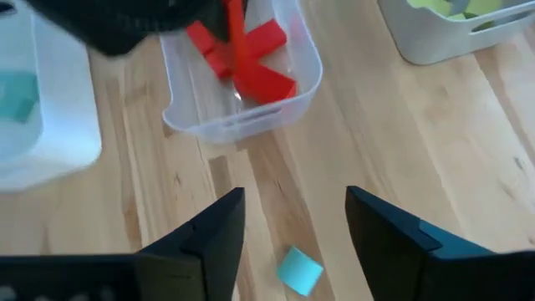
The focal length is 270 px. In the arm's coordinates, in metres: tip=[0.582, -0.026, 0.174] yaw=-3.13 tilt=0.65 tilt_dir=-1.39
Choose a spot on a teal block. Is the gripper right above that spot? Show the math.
Teal block: at (19, 89)
Spot straight below the gripper: (305, 217)
Gap right in the image ≈ -0.330 m
Gap up in the image ≈ 0.146 m
Image right, in the arm's axes = (cos(yaw), sin(yaw)) = (cos(-3.13), sin(-3.13)) = (-1.000, -0.012)
Image up, in the arm's axes = (-sin(yaw), cos(yaw)) = (0.012, -1.000)
Move = gap right × image right + gap up × image up = -0.330 × (-1.000, -0.012) + 0.146 × (0.012, -1.000) = (0.332, -0.142) m
Goal = tip + move = (0.582, -0.026) + (0.332, -0.142) = (0.914, -0.168) m
Length of the move = √(0.332² + (-0.142)²) = 0.361 m
Lined up (within 0.02 m)? 0.361 ≥ 0.02, so no
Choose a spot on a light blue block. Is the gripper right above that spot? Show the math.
Light blue block: at (299, 271)
Spot straight below the gripper: (305, 217)
Gap right in the image ≈ -0.007 m
Gap up in the image ≈ -0.049 m
Image right, in the arm's axes = (cos(yaw), sin(yaw)) = (cos(-3.13), sin(-3.13)) = (-1.000, -0.012)
Image up, in the arm's axes = (-sin(yaw), cos(yaw)) = (0.012, -1.000)
Move = gap right × image right + gap up × image up = -0.007 × (-1.000, -0.012) + (-0.049) × (0.012, -1.000) = (0.006, 0.049) m
Goal = tip + move = (0.582, -0.026) + (0.006, 0.049) = (0.588, 0.023) m
Length of the move = √(0.006² + 0.049²) = 0.049 m
Lined up (within 0.02 m)? 0.049 ≥ 0.02, so no
